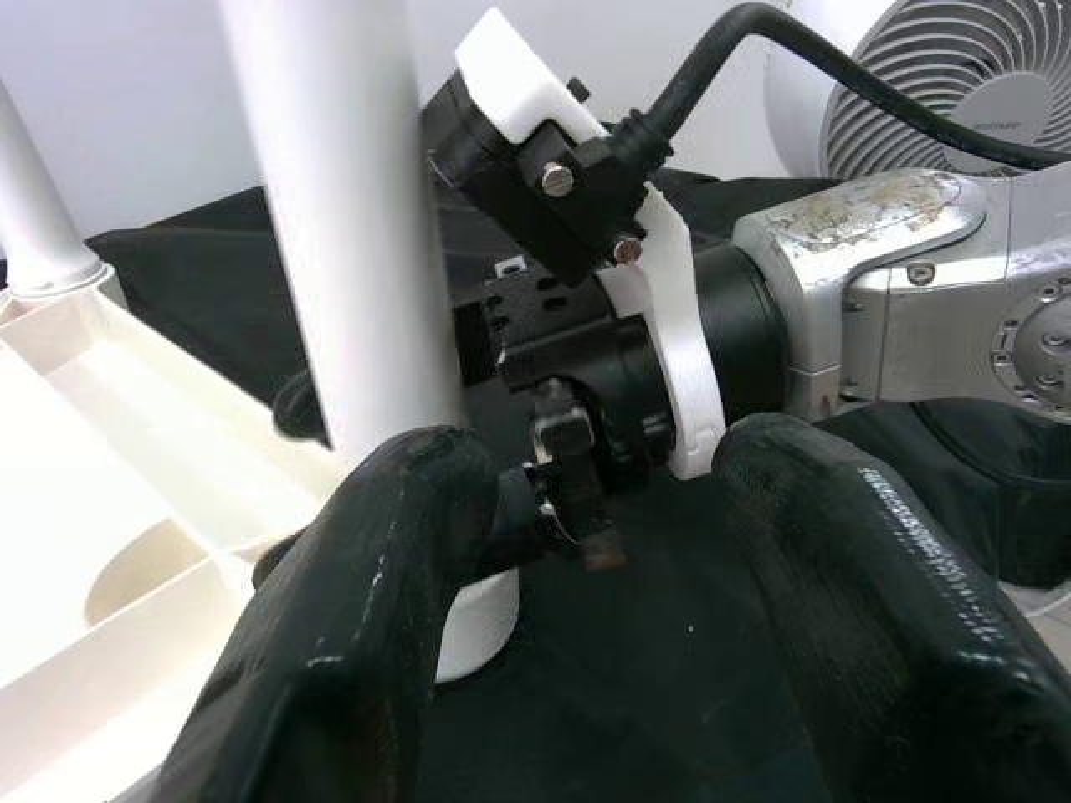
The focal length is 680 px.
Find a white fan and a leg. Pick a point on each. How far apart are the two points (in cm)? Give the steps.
White fan: at (939, 67), depth ≈ 43.6 cm
Leg: at (352, 218), depth ≈ 15.9 cm
Difference in the image plane ≈ 34.7 cm
Depth difference = 43.6 - 15.9 = 27.7 cm
Total distance = √(difference in the image plane² + depth difference²) = √(34.7² + 27.7²) = 44.4 cm
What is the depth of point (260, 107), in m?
0.151
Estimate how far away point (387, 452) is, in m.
0.085
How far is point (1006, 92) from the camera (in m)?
0.431
